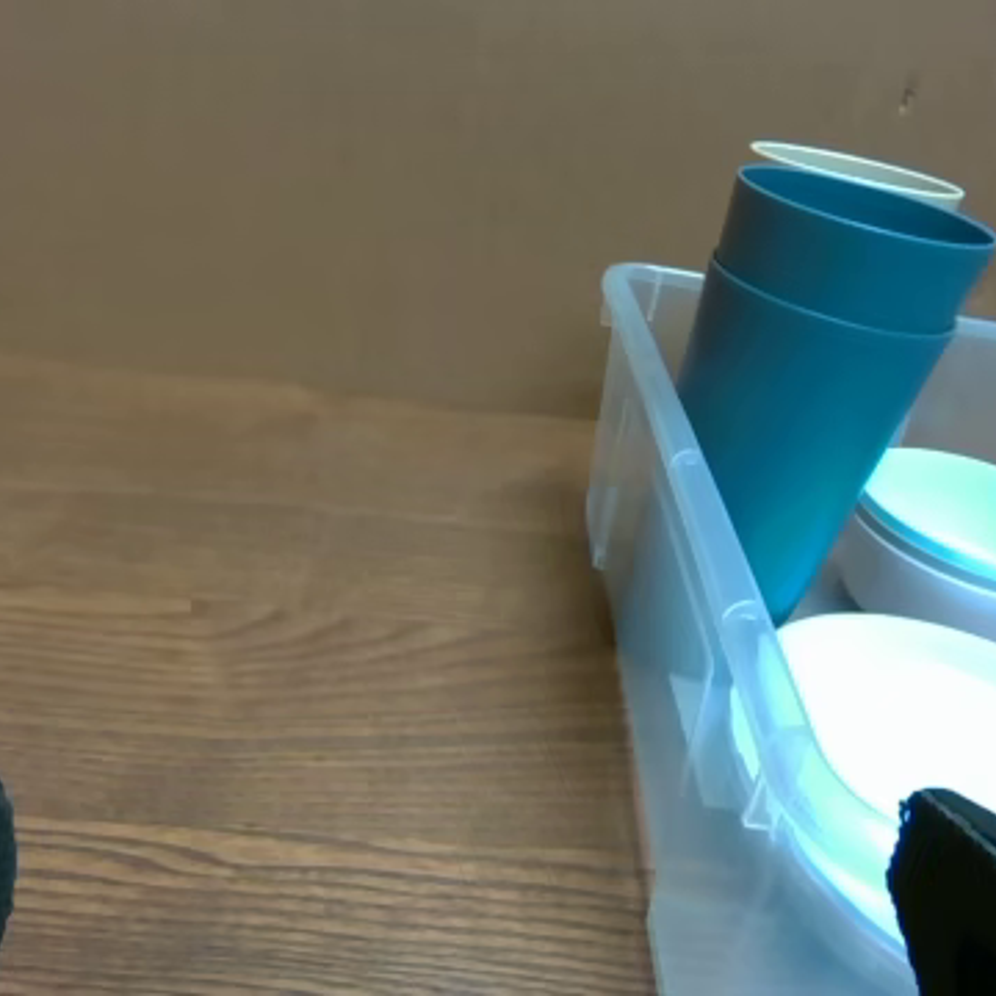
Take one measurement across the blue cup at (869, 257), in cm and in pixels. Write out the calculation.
Actual size ≈ 8.1 cm
Endpoints: (728, 219), (971, 285)
Size in the image = √((971 - 728)² + (285 - 219)²) = 252 px
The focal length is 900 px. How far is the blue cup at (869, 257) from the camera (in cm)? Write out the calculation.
Depth = focal length · actual size / size in the image = 900 · 8.1 / 252 = 28.9 cm
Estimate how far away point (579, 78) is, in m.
0.522
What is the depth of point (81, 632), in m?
0.361
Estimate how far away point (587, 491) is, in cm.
50.0
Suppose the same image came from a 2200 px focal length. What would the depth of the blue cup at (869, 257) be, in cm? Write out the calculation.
Depth = focal length · actual size / size in the image = 2200 · 8.1 / 252 = 70.7 cm
